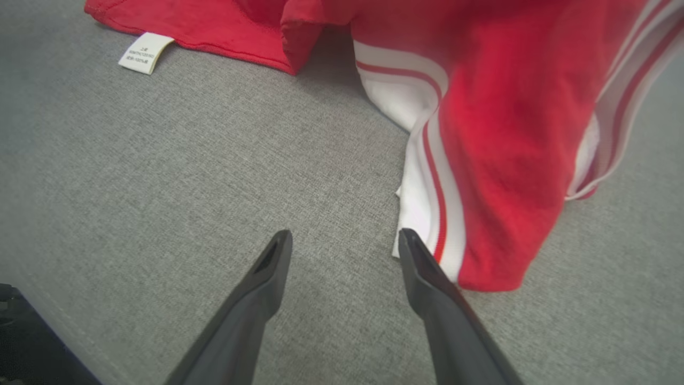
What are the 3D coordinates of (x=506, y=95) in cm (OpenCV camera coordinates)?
(5.8, -4.2, 9.2)

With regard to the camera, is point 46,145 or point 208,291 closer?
point 208,291

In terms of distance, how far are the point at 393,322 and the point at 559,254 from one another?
0.089 m

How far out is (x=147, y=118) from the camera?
151 mm

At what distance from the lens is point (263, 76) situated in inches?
6.45

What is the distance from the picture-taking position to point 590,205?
13.8 cm

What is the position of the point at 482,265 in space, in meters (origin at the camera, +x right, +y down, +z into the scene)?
(0.053, 0.019, 0.099)

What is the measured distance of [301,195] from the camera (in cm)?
13.4

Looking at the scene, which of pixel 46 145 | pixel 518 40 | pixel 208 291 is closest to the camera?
pixel 518 40

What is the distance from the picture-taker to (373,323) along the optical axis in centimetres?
11.3

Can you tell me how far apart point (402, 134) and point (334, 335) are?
0.111 m

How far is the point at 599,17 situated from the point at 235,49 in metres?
0.181

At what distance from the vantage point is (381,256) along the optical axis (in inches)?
4.85

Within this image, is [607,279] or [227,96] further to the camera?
[227,96]

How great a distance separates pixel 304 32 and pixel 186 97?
0.081m

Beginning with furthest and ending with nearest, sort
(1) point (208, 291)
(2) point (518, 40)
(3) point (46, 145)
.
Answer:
1. (3) point (46, 145)
2. (1) point (208, 291)
3. (2) point (518, 40)

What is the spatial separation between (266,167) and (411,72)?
90 mm

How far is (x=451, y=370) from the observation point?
0.202 feet

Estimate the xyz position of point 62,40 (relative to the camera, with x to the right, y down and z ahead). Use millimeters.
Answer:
(-205, -128, 179)

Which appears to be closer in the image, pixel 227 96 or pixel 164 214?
pixel 164 214

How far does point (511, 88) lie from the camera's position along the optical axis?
90mm

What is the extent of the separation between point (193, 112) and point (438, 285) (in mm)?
160

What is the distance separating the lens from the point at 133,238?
4.93 inches
